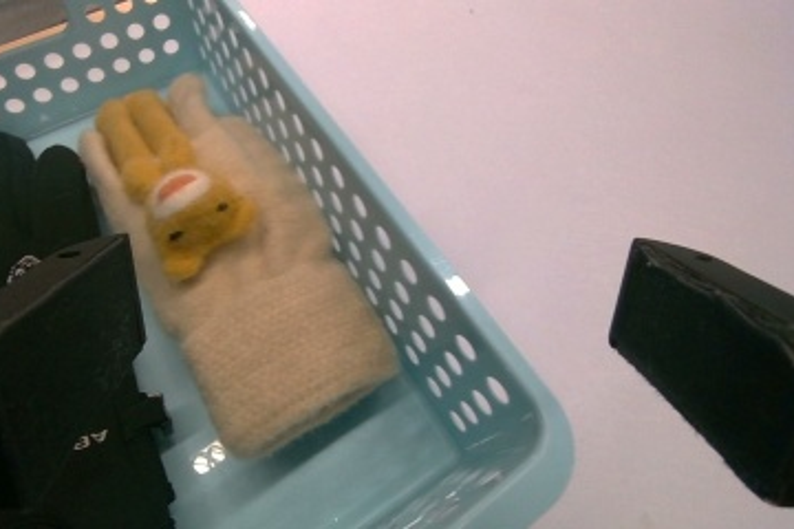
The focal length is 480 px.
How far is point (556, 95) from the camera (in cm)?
29.1
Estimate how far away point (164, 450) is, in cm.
19.4
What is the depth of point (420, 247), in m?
0.145
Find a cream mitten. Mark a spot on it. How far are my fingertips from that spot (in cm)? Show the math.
Where the fingertips would meet: pixel (367, 244), depth ≈ 10.8 cm
Cream mitten: pixel (270, 318), depth ≈ 17.6 cm
Forward = object depth - fingertip depth = 17.6 - 10.8 = 6.8 cm
Right of the fingertips ≈ -3.3 cm
Down from the fingertips ≈ 2.4 cm
Straight-line distance = √(forward² + right² + down²) = √(6.8² + (-3.3)² + 2.4²) = 7.9 cm
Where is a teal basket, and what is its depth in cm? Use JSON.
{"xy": [444, 455], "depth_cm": 19.2}
